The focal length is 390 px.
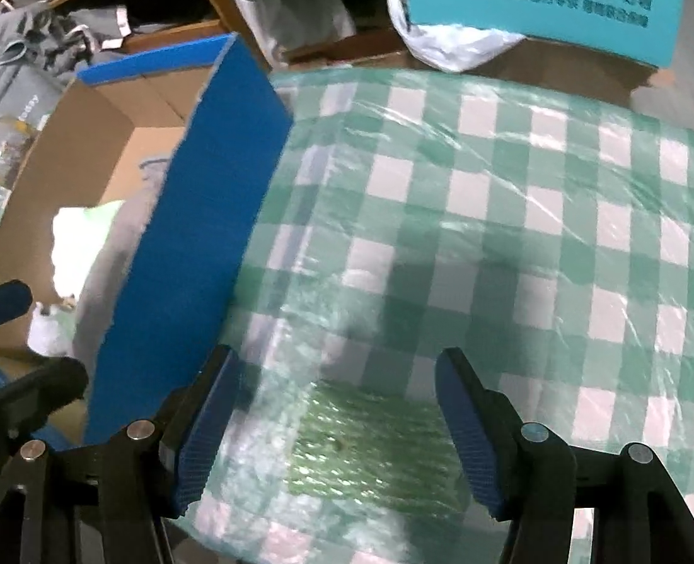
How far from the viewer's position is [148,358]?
212mm

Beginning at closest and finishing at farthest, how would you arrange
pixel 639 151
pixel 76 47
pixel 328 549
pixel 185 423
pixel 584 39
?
pixel 185 423
pixel 328 549
pixel 639 151
pixel 584 39
pixel 76 47

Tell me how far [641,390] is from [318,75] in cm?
37.6

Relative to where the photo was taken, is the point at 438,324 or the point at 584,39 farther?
the point at 584,39

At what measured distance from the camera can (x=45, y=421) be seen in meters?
0.097

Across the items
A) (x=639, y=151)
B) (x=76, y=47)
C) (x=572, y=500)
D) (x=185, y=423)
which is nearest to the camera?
(x=572, y=500)

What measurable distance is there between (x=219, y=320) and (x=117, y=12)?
3.237 ft

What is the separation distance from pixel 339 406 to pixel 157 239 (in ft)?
0.500

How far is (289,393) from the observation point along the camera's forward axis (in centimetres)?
25.2

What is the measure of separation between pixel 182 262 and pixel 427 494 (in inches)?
7.93

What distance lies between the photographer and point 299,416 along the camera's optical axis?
0.247 meters

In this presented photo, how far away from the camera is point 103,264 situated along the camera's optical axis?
236 millimetres

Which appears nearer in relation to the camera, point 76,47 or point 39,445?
point 39,445

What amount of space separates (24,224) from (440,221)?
1.269 ft

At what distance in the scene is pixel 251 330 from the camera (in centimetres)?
27.2

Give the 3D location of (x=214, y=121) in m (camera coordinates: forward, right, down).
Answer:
(0.226, -0.085, -0.103)

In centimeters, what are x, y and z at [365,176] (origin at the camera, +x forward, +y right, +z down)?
(28.6, 1.4, -8.0)

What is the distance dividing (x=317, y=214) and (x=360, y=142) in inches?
2.74

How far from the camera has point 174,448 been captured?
0.234 ft

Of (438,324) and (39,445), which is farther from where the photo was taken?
(438,324)

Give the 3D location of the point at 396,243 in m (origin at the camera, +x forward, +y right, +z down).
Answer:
(0.273, 0.035, -0.027)

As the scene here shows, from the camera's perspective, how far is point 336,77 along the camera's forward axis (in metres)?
0.316

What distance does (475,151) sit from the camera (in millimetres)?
278
